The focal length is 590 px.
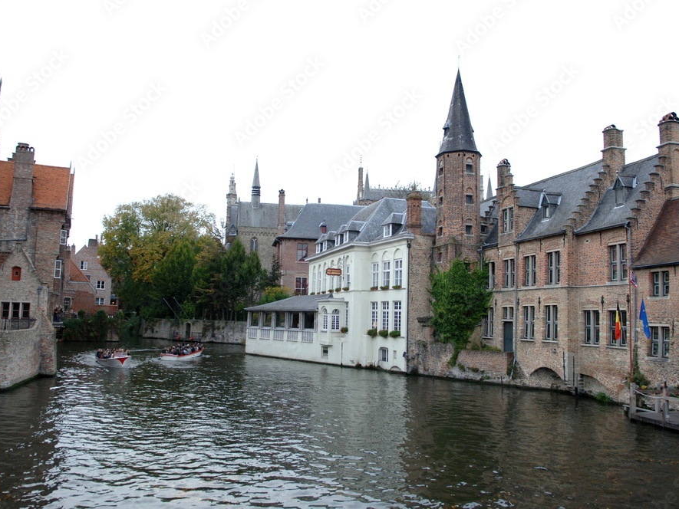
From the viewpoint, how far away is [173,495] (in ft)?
44.0

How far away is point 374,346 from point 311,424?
20.2 meters

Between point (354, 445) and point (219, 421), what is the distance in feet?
19.2

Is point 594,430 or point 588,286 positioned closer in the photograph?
point 594,430

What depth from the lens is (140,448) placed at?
17409 millimetres

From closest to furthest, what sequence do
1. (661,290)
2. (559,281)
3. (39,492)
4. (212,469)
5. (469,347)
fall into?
(39,492)
(212,469)
(661,290)
(559,281)
(469,347)

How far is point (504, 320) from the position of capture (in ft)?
116

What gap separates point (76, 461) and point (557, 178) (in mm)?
30627

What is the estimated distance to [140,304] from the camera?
77.9 m

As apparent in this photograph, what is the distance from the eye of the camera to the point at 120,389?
1133 inches

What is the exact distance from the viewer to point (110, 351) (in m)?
39.3

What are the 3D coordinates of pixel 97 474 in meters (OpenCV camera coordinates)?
(-6.17, 5.60, 14.86)

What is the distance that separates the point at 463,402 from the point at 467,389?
4680 mm

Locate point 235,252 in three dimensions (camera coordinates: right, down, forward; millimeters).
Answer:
(-11672, -215, 66148)

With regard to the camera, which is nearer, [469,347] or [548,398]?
[548,398]

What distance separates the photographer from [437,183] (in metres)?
40.1

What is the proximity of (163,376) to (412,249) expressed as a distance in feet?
58.1

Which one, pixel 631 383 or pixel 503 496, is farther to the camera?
pixel 631 383

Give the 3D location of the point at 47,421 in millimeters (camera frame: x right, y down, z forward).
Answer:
(-10234, 5869, 20389)

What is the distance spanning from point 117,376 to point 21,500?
73.3ft

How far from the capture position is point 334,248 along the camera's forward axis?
158ft

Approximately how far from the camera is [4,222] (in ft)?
129

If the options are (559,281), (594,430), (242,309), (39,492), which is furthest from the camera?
(242,309)
